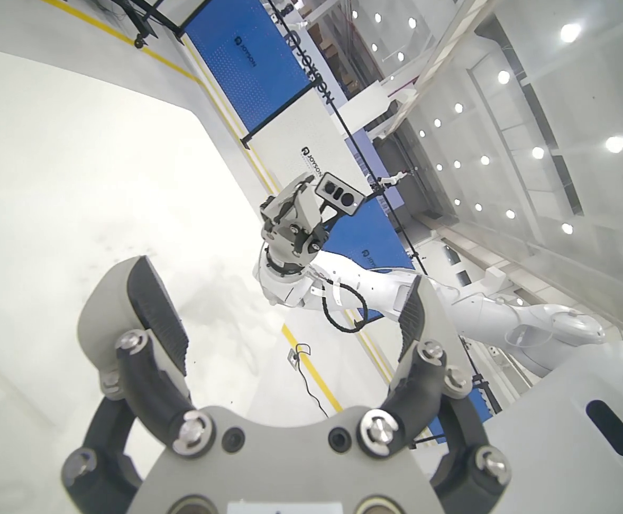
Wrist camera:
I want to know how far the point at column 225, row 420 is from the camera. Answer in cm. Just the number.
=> 5.8
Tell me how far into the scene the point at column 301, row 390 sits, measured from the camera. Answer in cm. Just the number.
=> 176.2
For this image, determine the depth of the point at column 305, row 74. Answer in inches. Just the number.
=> 101.5
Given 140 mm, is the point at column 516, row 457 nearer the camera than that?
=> no
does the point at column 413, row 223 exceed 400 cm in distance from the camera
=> yes
